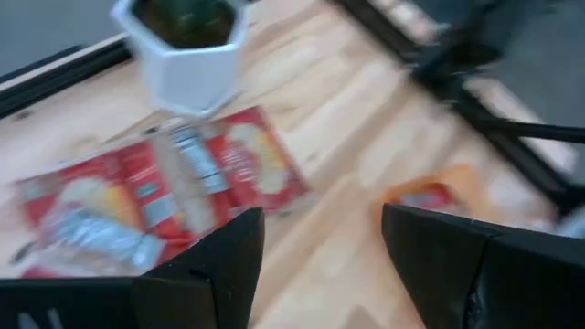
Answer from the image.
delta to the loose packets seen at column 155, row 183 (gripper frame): left: 192 millimeters / down: 95 millimeters / forward: 256 millimeters
